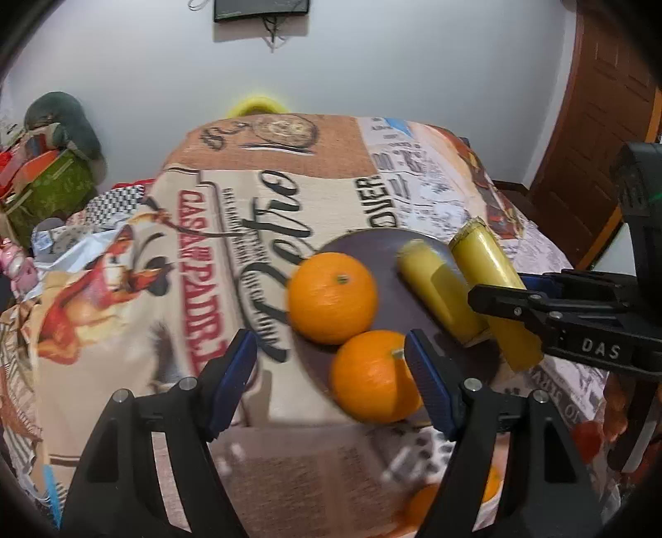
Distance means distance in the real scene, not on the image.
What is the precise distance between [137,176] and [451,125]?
1.808 m

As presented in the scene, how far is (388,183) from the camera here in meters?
0.356

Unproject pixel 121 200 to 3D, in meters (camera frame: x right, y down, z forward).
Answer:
(-0.582, -0.184, 0.507)

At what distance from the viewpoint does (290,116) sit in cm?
45.3

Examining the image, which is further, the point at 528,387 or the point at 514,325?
the point at 528,387

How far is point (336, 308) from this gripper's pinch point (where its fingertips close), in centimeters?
3.0

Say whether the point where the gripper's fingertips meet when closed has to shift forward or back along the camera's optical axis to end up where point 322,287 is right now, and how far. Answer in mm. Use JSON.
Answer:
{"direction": "forward", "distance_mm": 33}

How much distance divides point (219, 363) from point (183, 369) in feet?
0.354

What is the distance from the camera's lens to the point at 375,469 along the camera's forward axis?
5.08 inches

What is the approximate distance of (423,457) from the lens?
0.440 feet

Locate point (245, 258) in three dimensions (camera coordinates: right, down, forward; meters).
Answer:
(-0.088, -0.009, 0.250)

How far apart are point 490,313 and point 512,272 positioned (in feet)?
0.118

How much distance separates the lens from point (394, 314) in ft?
0.700

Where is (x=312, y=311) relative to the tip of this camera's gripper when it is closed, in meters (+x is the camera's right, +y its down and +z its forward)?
(-0.012, -0.007, 0.029)

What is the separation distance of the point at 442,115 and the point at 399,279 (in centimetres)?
140.0

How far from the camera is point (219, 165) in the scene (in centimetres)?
33.5

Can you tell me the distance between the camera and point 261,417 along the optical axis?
149 mm

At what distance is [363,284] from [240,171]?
0.274 meters

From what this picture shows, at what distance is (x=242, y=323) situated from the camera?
19.5 centimetres

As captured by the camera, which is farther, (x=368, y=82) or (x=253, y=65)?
(x=368, y=82)

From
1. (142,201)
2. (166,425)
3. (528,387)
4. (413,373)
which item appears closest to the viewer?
(166,425)

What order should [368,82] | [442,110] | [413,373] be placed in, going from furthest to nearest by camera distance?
[442,110]
[368,82]
[413,373]

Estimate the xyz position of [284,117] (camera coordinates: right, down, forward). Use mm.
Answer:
(-96, -304, 448)

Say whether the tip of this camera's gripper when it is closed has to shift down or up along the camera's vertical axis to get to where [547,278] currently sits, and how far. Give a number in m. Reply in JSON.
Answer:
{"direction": "up", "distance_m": 0.027}

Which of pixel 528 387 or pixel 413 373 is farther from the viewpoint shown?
pixel 528 387

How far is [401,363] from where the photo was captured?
0.135 metres

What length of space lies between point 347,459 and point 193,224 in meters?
0.289
